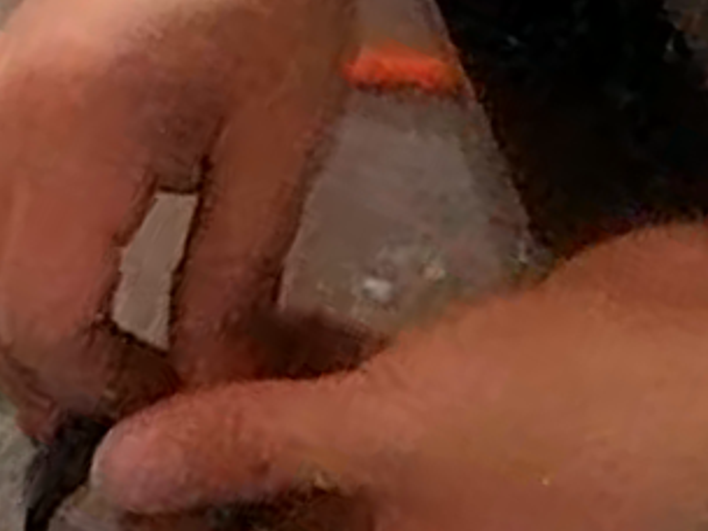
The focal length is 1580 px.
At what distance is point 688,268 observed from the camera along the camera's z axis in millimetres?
316

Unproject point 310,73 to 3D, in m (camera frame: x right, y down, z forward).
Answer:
(-0.010, -0.044, 0.358)

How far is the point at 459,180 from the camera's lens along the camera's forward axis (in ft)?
1.780

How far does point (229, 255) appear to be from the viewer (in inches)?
14.08

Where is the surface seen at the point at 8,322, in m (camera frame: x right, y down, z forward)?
(-0.077, 0.013, 0.346)

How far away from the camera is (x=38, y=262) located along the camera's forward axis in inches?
13.44

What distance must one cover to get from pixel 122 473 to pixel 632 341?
110 millimetres

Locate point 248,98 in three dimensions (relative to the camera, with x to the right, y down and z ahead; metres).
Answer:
(-0.024, -0.038, 0.353)

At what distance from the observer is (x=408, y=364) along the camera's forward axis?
0.323 meters

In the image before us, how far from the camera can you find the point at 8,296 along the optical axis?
343 millimetres

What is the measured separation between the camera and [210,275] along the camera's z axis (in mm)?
359

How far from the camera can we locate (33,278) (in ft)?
1.119

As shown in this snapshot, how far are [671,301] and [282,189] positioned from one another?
95 millimetres

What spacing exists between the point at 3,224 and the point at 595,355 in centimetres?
13.0

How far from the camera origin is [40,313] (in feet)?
1.125
